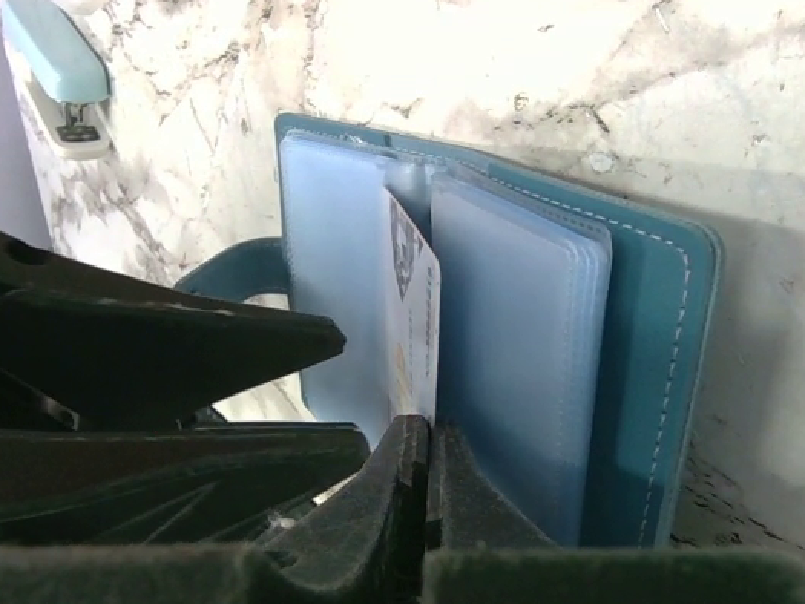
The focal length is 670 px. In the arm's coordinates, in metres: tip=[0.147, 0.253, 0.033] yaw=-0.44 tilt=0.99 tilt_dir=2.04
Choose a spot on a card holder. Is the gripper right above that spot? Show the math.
Card holder: pixel (666, 252)
Where the gripper would land: (507, 406)
Offset right in the picture ≈ 0.054 m
Offset up in the picture ≈ 0.047 m
Picture right, in the arm's axes = (cos(yaw), sin(yaw)) = (cos(-0.44), sin(-0.44)) = (0.905, -0.426)
Picture up, in the arm's axes = (-sin(yaw), cos(yaw)) = (0.426, 0.905)
Move = offset right × picture right + offset up × picture up = 0.054 × (0.905, -0.426) + 0.047 × (0.426, 0.905) = (0.069, 0.020) m
Goal = tip + move = (0.147, 0.253) + (0.069, 0.020) = (0.216, 0.273) m
Distance to move = √(0.069² + 0.020²) = 0.072 m
Lined up (within 0.02 m)? 0.072 ≥ 0.02, so no
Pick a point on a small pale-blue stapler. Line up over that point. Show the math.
Small pale-blue stapler: pixel (62, 72)
Where the gripper would land: (507, 406)
Offset right in the picture ≈ -0.293 m
Offset up in the picture ≈ 0.092 m
Picture right, in the arm's axes = (cos(yaw), sin(yaw)) = (cos(-0.44), sin(-0.44)) = (0.905, -0.426)
Picture up, in the arm's axes = (-sin(yaw), cos(yaw)) = (0.426, 0.905)
Move = offset right × picture right + offset up × picture up = -0.293 × (0.905, -0.426) + 0.092 × (0.426, 0.905) = (-0.226, 0.208) m
Goal = tip + move = (0.147, 0.253) + (-0.226, 0.208) = (-0.079, 0.461) m
Distance to move = √((-0.226)² + 0.208²) = 0.307 m
Lined up already (within 0.02 m)? 0.307 ≥ 0.02, so no
